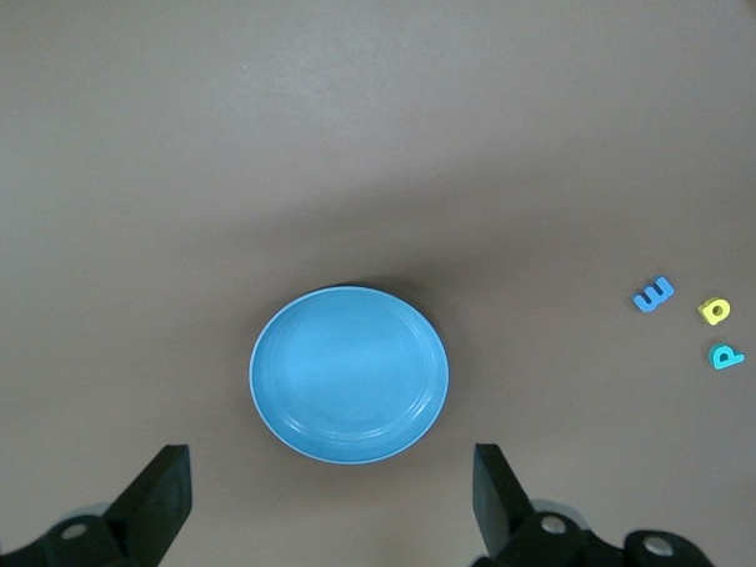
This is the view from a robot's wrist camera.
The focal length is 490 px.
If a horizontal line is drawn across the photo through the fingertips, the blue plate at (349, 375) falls above it.
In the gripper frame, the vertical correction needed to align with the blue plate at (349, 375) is 73 mm down.
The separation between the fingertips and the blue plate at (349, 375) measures 338 mm.
